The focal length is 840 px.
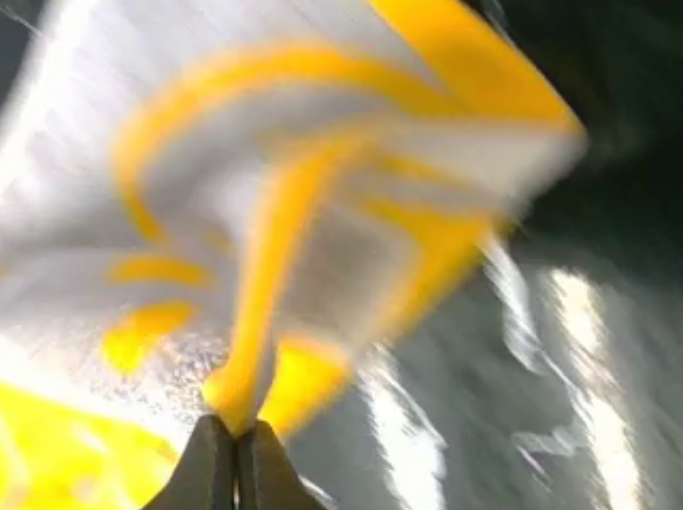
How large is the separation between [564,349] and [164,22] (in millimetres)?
119

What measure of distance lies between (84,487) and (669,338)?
0.668ft

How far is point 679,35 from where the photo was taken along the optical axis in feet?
0.478

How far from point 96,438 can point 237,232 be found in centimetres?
11.2

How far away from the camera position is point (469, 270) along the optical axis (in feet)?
0.595

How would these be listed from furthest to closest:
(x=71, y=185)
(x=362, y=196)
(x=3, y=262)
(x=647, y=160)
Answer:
(x=3, y=262)
(x=71, y=185)
(x=362, y=196)
(x=647, y=160)

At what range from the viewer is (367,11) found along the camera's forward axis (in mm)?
171

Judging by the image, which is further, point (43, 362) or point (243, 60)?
point (43, 362)

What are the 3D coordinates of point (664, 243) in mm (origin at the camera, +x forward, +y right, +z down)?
(158, 58, -2)

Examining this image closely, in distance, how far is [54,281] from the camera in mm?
255

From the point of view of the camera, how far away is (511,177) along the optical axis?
0.542ft

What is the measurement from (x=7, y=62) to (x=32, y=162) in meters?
0.030

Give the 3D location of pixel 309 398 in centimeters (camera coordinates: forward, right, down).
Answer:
(20.9, -0.8, 3.6)

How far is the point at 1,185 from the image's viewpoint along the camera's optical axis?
0.863ft

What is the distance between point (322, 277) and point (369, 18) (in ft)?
0.178

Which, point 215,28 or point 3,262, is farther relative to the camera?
point 3,262

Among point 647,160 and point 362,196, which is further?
point 362,196

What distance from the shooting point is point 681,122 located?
150 millimetres

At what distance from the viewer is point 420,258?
0.179 meters

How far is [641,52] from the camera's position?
0.150 meters

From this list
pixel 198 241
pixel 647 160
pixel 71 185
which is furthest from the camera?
pixel 71 185

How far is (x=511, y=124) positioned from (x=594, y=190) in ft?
0.064

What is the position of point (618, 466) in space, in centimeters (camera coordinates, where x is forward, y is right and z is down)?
(17.7, 5.7, 4.4)
